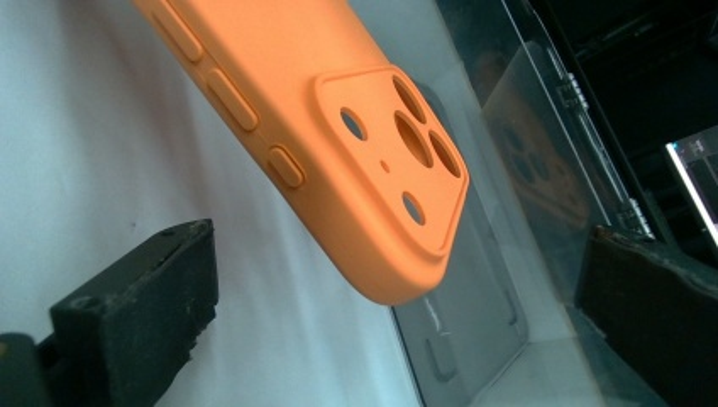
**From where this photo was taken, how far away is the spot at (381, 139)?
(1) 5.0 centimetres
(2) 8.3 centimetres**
(2)

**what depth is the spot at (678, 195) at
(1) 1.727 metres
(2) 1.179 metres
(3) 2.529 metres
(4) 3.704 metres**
(2)

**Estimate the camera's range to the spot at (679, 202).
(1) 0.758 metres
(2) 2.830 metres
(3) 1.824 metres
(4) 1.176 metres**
(4)

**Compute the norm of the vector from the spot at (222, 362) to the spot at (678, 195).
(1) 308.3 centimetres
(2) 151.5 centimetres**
(2)

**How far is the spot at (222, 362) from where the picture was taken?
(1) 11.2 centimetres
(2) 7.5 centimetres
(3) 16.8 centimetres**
(1)

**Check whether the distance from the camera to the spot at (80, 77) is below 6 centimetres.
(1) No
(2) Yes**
(1)

